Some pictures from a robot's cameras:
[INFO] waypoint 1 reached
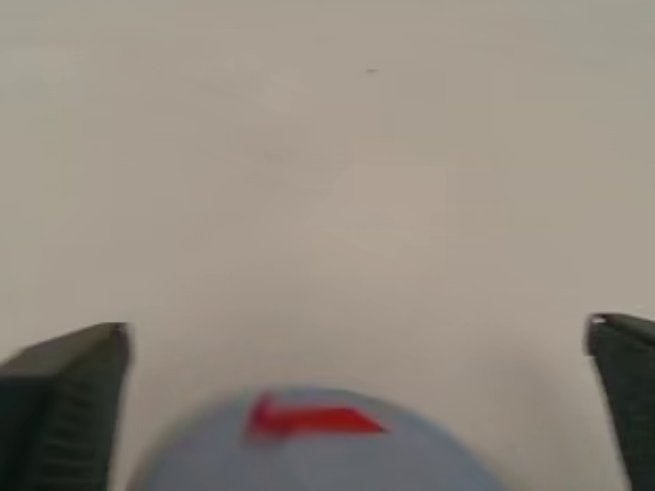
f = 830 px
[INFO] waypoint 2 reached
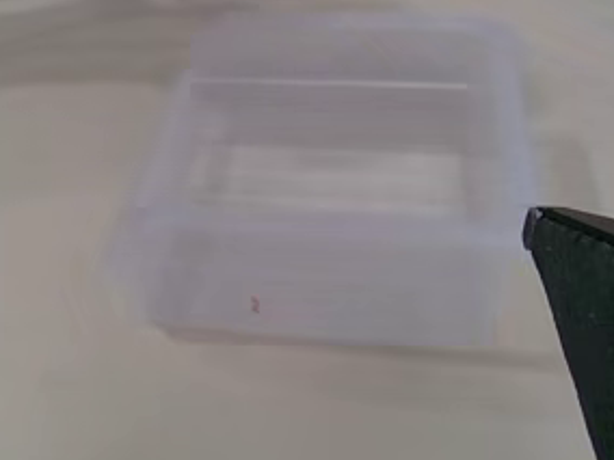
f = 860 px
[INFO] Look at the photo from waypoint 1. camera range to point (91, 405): 3.2 inches
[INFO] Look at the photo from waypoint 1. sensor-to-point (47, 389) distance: 2.8 inches
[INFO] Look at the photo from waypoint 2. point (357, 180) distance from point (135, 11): 5.9 inches
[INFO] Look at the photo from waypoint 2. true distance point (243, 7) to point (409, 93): 3.8 inches
